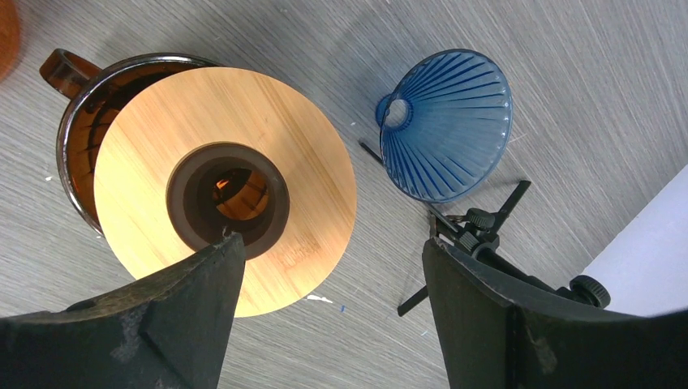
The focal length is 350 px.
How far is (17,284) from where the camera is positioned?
24.3 centimetres

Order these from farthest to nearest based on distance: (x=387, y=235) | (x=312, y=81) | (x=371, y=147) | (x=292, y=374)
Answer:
(x=292, y=374)
(x=387, y=235)
(x=371, y=147)
(x=312, y=81)

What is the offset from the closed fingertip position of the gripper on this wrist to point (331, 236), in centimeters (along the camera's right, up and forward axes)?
(-0.1, 0.0, 2.2)

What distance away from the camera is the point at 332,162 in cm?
16.3

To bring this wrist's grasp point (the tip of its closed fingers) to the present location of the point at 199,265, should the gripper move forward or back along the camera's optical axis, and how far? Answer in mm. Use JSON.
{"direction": "back", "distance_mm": 45}

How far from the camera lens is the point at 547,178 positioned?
368 millimetres

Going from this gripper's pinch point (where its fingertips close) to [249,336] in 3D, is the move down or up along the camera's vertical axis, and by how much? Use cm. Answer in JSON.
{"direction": "down", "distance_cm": 10.9}

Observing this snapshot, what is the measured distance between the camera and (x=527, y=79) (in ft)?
1.032

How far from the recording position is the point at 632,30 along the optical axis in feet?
1.086

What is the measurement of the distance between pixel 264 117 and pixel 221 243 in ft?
0.201

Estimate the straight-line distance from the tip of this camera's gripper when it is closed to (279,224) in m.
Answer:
0.032

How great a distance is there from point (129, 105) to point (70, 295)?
19.4cm

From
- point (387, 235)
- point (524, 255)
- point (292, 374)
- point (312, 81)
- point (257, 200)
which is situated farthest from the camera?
point (524, 255)

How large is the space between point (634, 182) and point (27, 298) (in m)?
0.608

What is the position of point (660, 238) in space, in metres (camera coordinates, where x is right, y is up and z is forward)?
(0.404, -0.050, 0.436)

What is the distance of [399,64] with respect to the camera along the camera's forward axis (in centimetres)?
27.2

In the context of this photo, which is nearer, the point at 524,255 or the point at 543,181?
the point at 543,181

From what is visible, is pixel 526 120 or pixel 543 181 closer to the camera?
pixel 526 120

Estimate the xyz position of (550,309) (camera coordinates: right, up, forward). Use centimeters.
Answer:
(4.2, -2.2, 6.9)

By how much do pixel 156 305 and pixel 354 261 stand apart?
0.849 ft

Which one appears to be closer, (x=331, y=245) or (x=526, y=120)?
(x=331, y=245)

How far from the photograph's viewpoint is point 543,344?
0.062 m

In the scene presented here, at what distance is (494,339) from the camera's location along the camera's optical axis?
81 mm

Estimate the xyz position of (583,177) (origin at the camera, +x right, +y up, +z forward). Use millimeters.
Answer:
(271, 23, 386)

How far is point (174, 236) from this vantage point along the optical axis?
0.544 ft

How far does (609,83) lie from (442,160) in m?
0.233

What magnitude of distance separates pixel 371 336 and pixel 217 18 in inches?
12.69
